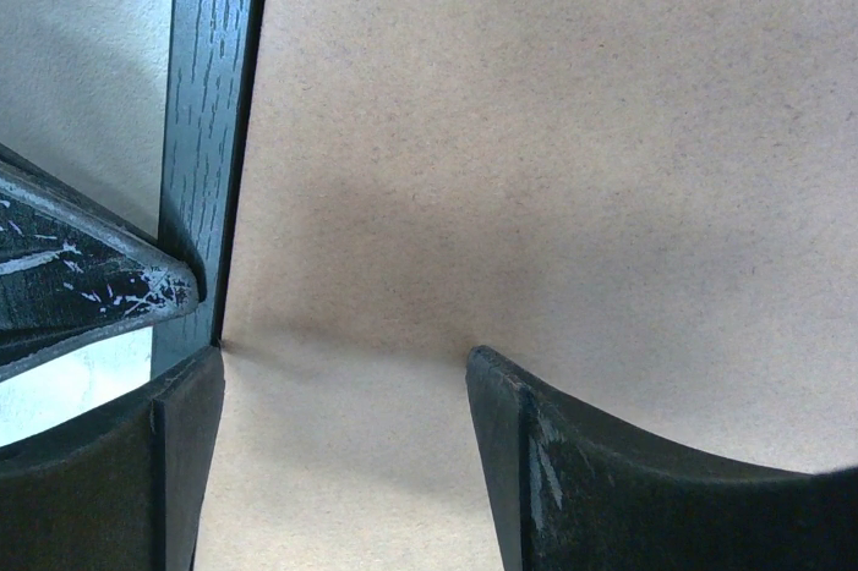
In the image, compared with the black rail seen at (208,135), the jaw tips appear lower.
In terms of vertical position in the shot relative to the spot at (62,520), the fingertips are further up.
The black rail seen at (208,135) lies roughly 0.07 meters from the fingertips.
